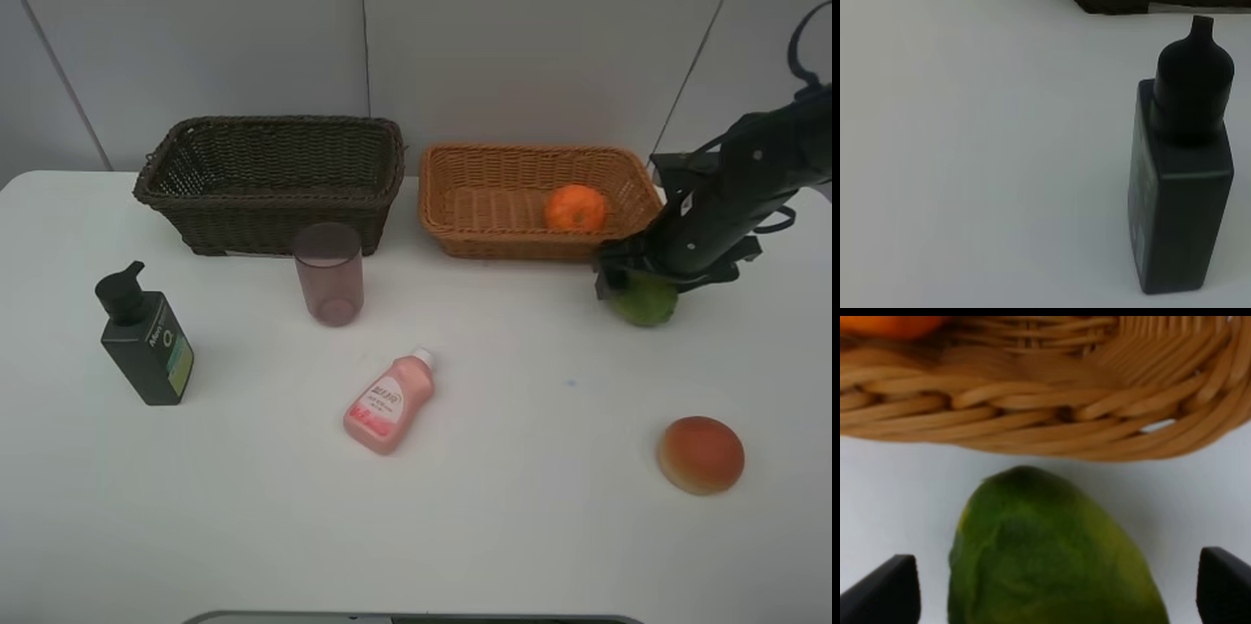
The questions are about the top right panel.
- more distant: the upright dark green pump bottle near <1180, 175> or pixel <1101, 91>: Pixel <1101, 91>
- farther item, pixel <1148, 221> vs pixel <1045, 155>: Pixel <1045, 155>
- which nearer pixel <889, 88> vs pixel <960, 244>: Pixel <960, 244>
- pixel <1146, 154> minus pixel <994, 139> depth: -135mm
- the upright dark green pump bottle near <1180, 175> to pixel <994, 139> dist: 178mm
